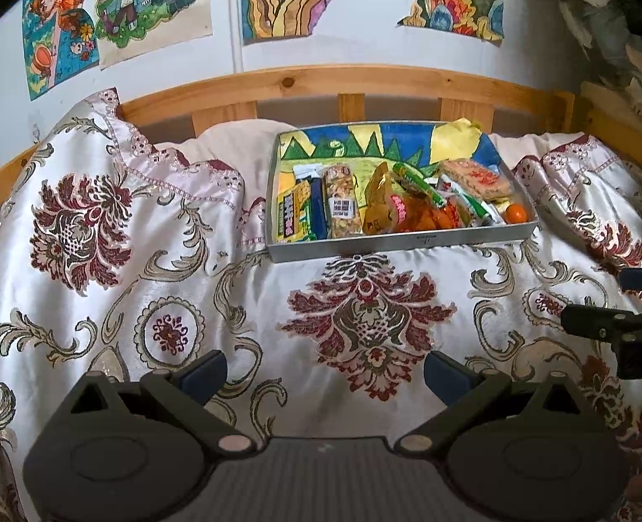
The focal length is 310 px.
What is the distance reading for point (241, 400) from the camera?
8.89 inches

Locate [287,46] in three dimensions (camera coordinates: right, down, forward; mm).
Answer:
(-63, -400, 471)

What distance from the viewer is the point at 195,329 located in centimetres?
26.6

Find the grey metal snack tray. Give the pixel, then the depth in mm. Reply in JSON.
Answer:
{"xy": [391, 244], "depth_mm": 354}

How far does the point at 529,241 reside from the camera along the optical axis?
1.124 ft

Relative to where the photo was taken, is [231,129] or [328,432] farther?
[231,129]

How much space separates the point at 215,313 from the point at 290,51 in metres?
0.483

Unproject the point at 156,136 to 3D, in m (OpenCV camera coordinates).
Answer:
(-0.311, -0.240, 0.493)

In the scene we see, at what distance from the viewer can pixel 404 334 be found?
0.886 feet

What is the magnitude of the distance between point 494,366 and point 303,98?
1.599 feet

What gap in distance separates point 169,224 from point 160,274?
93mm

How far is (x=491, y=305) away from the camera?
28.0 cm

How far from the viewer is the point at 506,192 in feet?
1.215

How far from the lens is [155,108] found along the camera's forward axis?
458mm

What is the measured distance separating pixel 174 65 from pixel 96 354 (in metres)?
0.532

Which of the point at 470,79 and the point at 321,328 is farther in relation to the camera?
the point at 470,79

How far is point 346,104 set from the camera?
0.490 m

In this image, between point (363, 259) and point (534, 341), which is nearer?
point (534, 341)
